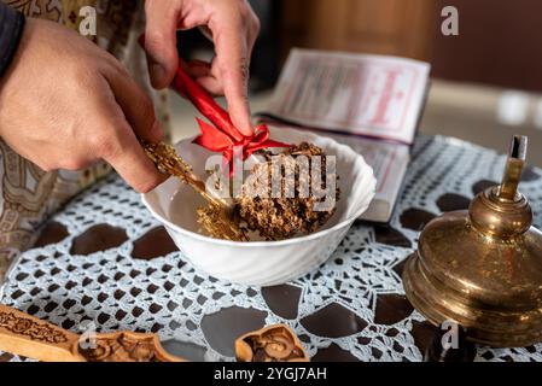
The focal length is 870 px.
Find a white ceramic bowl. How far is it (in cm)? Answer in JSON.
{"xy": [263, 253], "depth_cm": 62.9}
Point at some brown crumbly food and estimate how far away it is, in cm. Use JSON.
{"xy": [286, 205], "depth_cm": 66.0}
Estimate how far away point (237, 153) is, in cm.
70.1
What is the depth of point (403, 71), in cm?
93.3
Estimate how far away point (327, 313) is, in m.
0.663
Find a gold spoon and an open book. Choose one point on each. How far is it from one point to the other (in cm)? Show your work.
Gold spoon: pixel (215, 206), depth ~ 68.2 cm
Open book: pixel (356, 110), depth ~ 91.6 cm
Difference across the image ~ 16.5 cm
Depth difference = 91.6 - 68.2 = 23.4 cm
Distance = sqrt(difference across the image**2 + depth difference**2) = sqrt(16.5**2 + 23.4**2) = 28.6 cm
